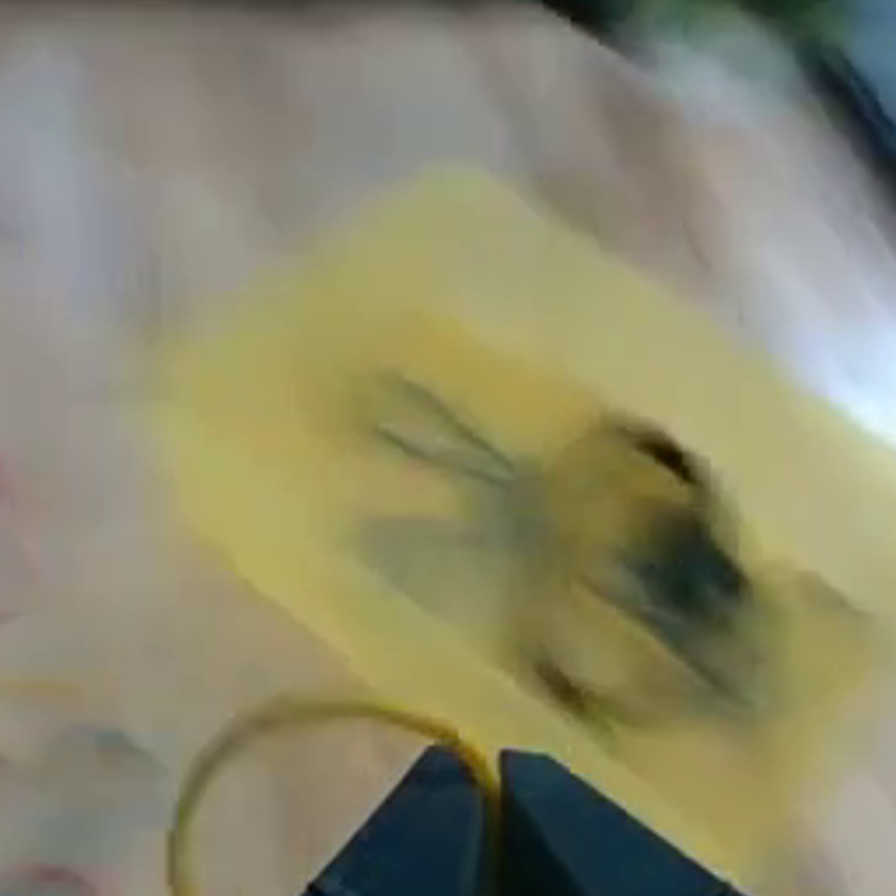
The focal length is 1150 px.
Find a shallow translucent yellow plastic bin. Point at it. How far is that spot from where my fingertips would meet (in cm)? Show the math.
Where the fingertips would meet: pixel (511, 807), depth ≈ 10.9 cm
Shallow translucent yellow plastic bin: pixel (397, 404), depth ≈ 47.3 cm
Ahead = object depth - fingertip depth = 47.3 - 10.9 = 36.4 cm
Right of the fingertips ≈ -1.2 cm
Down from the fingertips ≈ -10.4 cm
Distance = sqrt(ahead^2 + right^2 + down^2) = sqrt(36.4^2 + (-1.2)^2 + (-10.4)^2) = 37.9 cm
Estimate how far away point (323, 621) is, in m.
0.396
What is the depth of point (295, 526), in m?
0.366
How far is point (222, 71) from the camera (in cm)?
57.4
